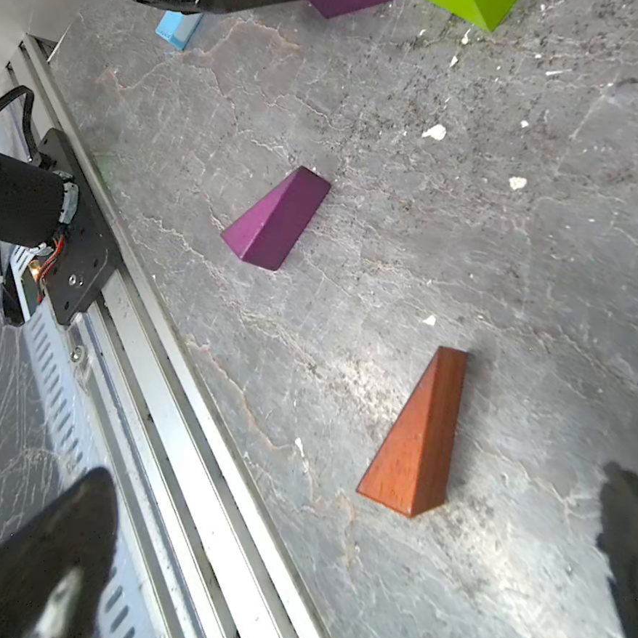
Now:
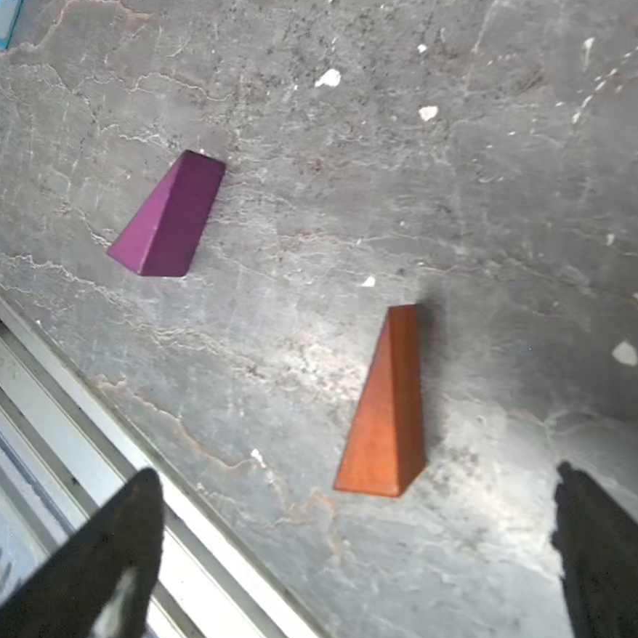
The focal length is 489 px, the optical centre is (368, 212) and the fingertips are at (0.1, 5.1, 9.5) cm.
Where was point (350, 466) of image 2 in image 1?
[374, 476]
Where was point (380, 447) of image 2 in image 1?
[404, 468]
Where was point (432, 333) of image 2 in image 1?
[477, 383]
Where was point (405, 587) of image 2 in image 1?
[400, 609]
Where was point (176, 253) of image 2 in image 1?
[274, 250]
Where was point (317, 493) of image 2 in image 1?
[342, 494]
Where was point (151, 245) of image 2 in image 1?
[256, 238]
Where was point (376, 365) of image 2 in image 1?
[417, 395]
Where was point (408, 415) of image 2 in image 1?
[435, 448]
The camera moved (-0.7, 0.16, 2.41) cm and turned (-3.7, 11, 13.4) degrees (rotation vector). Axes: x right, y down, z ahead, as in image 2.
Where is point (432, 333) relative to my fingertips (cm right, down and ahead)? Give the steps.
Match in image 1: (477, 383)
Lens distortion: small, but non-square pixels can throw off triangulation
Depth ~ 19.5 cm
Right of the camera ~ 2.6 cm
Down from the camera ~ 4.5 cm
Offset = (right, down, depth) - fingertips = (2.6, 4.5, 19.5) - (0.1, 5.1, 9.5) = (2.5, -0.6, 10.0) cm
Between the fingers? no
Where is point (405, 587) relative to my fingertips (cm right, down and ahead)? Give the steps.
Match in image 1: (400, 609)
Lens distortion: small
Without the rotation = (400, 609) rotated by (3.7, -11, -13.4) degrees = (390, 549)
Parallax in y = 549 - 587 = -38 px
Pixels from centre = 549 - 212 = 337 px
Depth = (focal length * move down - pixels from centre * move ahead) / parallax = (489 * 0.16 - 337 * 2.41) / (-38) = (78.24 - 812.17) / (-38) = -733.93 / (-38) = 19.3 cm
Right of the camera ~ 1.5 cm
Down from the camera ~ 13.8 cm
Offset = (right, down, depth) - fingertips = (1.5, 13.8, 19.3) - (0.1, 5.1, 9.5) = (1.4, 8.7, 9.8) cm
Between the fingers? no
